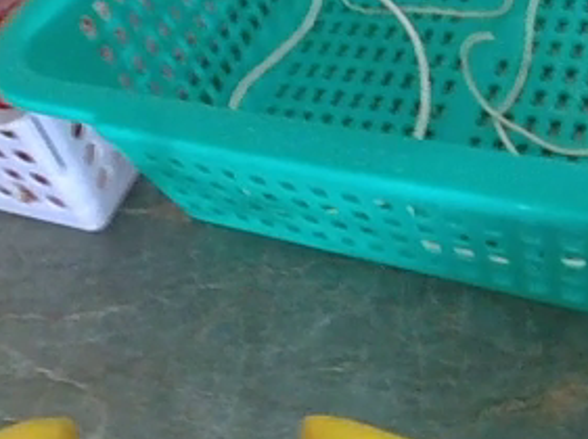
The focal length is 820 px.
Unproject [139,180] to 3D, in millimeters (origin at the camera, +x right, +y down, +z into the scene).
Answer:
(-69, -17, 361)

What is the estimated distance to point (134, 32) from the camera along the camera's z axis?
12.32 inches

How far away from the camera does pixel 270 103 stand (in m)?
0.368

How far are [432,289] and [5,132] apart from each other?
16.5cm

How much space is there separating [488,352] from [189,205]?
0.393ft

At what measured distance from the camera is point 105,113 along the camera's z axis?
0.233m

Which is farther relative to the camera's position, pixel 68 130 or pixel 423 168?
pixel 68 130

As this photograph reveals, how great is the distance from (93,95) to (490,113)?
0.567 feet

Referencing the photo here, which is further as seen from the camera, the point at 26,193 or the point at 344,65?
the point at 344,65

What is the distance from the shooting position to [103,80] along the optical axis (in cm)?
29.8

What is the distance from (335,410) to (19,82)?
0.489 ft

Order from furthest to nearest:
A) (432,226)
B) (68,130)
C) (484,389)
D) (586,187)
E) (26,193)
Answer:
(26,193), (68,130), (484,389), (432,226), (586,187)

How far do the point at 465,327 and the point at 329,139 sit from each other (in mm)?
110

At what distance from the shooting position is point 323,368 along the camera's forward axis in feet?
0.950

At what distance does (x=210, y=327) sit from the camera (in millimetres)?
308

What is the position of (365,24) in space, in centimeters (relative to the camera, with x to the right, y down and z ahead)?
(3.3, -9.3, 39.0)

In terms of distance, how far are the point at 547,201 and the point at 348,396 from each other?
0.120m

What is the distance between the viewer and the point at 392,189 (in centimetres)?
20.0

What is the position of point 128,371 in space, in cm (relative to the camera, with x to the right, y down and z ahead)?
(-6.1, 5.6, 30.3)

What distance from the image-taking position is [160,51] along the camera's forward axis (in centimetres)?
32.6

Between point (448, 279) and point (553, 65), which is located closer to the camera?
point (448, 279)

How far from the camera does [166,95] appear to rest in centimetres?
33.1

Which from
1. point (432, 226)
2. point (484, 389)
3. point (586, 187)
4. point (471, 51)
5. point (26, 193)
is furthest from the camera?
point (471, 51)
